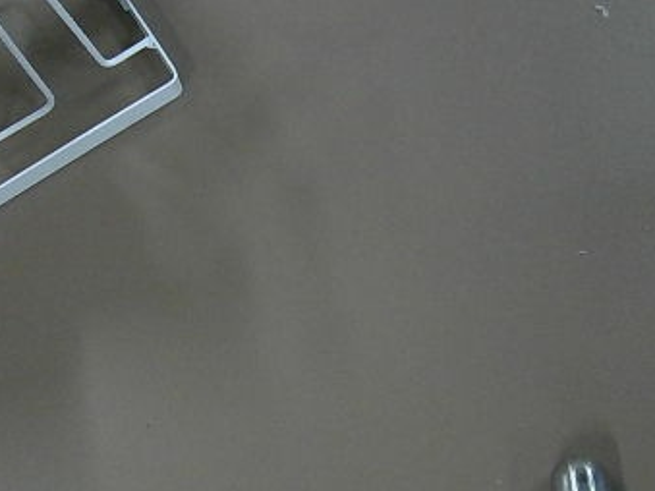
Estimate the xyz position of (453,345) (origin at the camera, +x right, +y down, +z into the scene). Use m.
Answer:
(0.056, 0.045, 0.404)

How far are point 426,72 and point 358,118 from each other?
0.041 meters

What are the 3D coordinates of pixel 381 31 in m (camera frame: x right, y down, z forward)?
(0.026, -0.104, 0.451)

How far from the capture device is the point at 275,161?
43.3 cm

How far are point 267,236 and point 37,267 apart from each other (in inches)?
4.30

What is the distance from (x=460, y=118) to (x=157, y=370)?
186 mm

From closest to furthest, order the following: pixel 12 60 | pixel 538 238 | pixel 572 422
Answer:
pixel 572 422
pixel 538 238
pixel 12 60

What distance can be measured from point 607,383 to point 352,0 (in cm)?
22.1

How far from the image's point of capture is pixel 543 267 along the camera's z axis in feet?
1.358

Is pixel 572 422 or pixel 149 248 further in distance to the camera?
pixel 149 248

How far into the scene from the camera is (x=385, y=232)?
1.379ft

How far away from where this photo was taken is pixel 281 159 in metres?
0.433

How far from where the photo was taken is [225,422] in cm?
39.6

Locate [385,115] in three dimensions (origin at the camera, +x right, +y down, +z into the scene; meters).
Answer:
(0.028, -0.062, 0.438)

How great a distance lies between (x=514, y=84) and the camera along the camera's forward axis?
0.441 m

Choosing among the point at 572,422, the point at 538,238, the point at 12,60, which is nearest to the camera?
the point at 572,422

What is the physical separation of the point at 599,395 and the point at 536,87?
5.88 inches

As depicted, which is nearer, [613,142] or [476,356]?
[476,356]

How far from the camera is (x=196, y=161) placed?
1.422 ft

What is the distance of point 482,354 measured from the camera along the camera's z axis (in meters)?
0.403

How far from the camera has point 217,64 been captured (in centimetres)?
44.8

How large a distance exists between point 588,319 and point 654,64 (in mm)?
131
